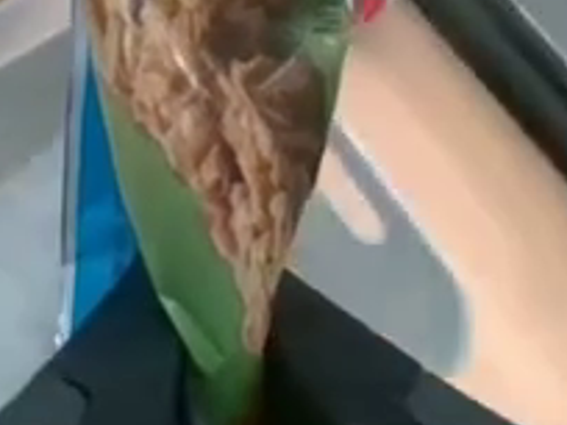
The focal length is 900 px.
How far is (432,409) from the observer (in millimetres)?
73

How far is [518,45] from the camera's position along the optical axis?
35.2 centimetres

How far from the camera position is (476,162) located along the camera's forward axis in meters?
0.349

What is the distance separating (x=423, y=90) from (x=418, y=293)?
11.3 centimetres

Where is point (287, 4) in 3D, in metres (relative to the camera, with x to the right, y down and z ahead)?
(0.000, -0.019, 0.084)

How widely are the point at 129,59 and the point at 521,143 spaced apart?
29.3 centimetres

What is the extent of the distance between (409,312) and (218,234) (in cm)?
19.0

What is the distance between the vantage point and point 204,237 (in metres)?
0.083

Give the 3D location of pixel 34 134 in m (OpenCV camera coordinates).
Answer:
(-0.083, -0.026, 0.287)

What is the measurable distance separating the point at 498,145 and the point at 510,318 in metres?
0.064

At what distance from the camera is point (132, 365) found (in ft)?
0.252

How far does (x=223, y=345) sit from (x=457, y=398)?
2.1 cm

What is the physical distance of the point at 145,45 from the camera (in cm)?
8.0

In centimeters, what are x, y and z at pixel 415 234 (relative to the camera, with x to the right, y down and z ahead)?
(3.5, 0.6, 25.8)

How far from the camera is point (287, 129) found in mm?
84

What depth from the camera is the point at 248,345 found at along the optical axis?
0.280 ft

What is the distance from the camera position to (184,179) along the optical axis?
3.24 inches

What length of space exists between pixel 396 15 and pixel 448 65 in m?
0.028
